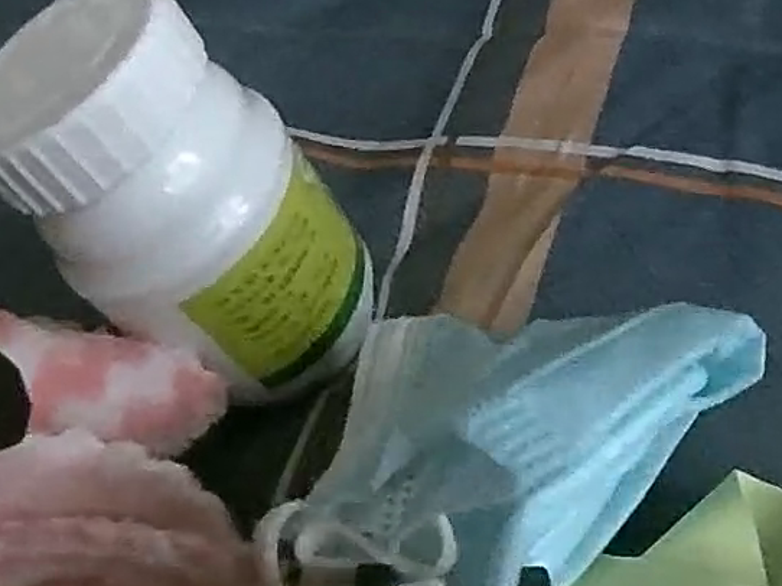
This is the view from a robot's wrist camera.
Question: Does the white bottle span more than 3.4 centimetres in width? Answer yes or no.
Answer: yes

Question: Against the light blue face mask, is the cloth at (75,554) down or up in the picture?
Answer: down

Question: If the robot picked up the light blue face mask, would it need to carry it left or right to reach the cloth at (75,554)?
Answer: left

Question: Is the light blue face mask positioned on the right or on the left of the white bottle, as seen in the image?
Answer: right

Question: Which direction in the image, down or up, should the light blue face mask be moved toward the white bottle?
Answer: up

